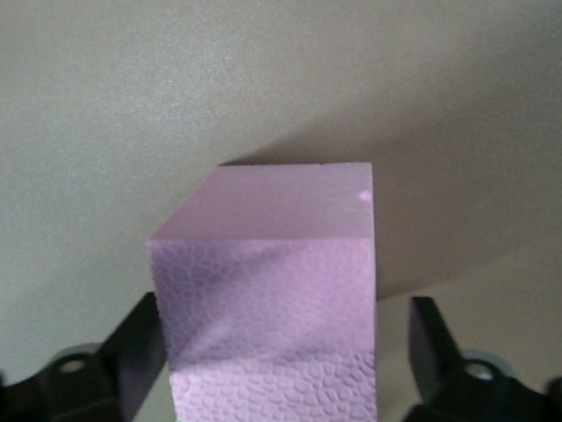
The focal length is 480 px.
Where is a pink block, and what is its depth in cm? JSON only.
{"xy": [273, 276], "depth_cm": 12.3}
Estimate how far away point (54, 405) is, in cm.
9.2
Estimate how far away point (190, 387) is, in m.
0.13
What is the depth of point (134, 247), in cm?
19.7
